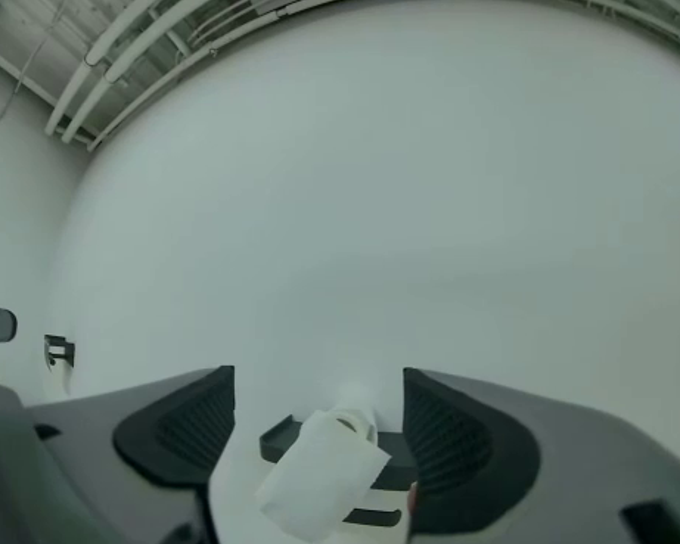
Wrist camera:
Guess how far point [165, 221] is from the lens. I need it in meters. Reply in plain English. The estimated depth of point [165, 221] from the camera is 0.470 metres.
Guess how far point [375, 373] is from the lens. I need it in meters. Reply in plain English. The estimated depth of point [375, 373] from the camera is 0.276 metres.
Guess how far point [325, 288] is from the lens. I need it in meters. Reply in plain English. The estimated depth of point [325, 288] from the camera is 0.324 metres.
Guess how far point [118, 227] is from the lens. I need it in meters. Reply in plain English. The estimated depth of point [118, 227] from the camera is 0.553 metres.
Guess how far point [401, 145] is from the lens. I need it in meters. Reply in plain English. The estimated depth of point [401, 145] from the camera is 0.360 metres.
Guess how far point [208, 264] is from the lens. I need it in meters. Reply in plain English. The estimated depth of point [208, 264] from the camera is 0.390 metres.
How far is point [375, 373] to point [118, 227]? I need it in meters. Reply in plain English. The straight-line distance between point [375, 373] and point [118, 227] is 0.910 metres.
